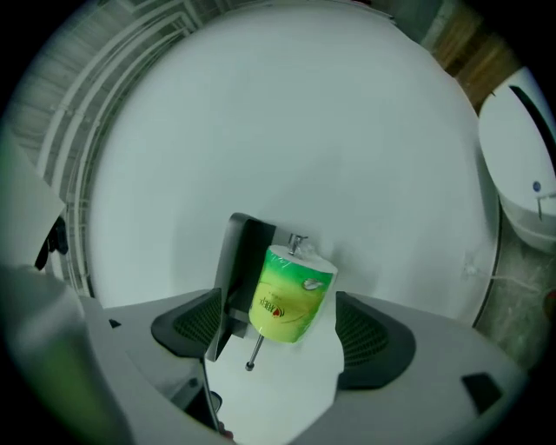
Q: How distant is pixel (330, 223) from pixel (345, 278)? Answer in inches. A rough figure will do. Answer in JSON.
A: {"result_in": 4}
Q: how far is pixel (299, 126) from pixel (382, 175) in real life
Answer in inches. A rough figure will do. Answer in JSON.
A: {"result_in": 8}
Q: I want to know how far pixel (299, 126) is from the camera. Answer in inches. A rough figure will do. Answer in JSON.
A: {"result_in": 9}
Q: Would you say pixel (382, 209) or pixel (198, 225) is farther from the camera? Answer in JSON.
A: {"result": "pixel (198, 225)"}
Q: Quick one: depth of pixel (325, 325)? Answer in inches. A rough figure will do. Answer in JSON.
A: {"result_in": 9}
